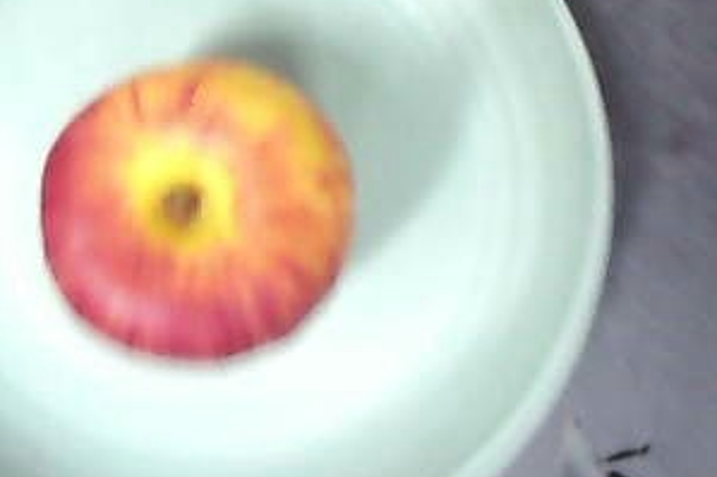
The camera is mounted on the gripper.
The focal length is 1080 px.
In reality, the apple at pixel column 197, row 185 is 6.5 cm wide.
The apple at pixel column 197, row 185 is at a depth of 22.1 cm.
